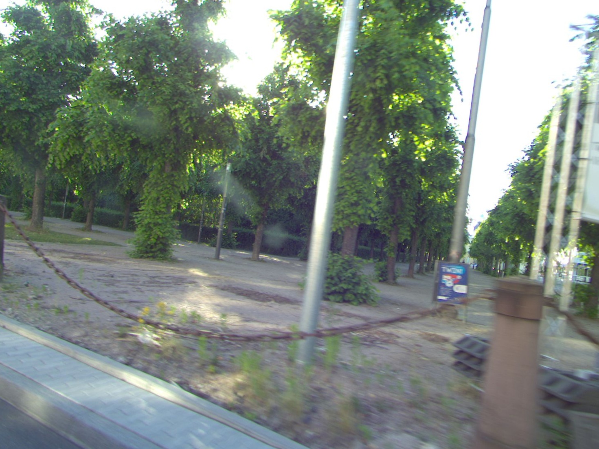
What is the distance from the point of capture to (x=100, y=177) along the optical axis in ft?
83.9

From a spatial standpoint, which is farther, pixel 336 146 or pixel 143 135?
pixel 143 135

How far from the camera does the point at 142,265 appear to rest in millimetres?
11145

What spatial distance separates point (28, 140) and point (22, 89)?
1901mm

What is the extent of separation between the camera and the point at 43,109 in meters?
15.8

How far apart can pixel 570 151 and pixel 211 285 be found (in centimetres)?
721

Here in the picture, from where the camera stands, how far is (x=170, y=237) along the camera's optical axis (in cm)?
1329

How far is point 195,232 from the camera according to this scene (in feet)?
125

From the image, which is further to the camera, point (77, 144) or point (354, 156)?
point (77, 144)

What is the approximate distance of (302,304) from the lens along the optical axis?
808 cm

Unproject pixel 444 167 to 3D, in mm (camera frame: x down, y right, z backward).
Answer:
(-1976, 5194, -14183)

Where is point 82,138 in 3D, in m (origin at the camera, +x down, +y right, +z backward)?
(-2.48, -6.50, -12.58)

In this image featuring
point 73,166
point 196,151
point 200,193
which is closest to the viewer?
point 196,151

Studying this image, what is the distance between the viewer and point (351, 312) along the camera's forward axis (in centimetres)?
818

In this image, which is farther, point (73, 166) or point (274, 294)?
point (73, 166)

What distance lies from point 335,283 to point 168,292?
3.87 metres

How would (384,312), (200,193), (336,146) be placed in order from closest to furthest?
(336,146)
(384,312)
(200,193)

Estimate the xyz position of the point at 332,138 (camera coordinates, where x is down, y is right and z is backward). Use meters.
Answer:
(-0.75, 0.31, -3.68)

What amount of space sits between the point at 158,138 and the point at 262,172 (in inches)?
247

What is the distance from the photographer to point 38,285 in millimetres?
6259

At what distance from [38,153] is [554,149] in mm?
18288

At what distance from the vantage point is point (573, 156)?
3445 mm

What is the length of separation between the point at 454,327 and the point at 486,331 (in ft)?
2.25
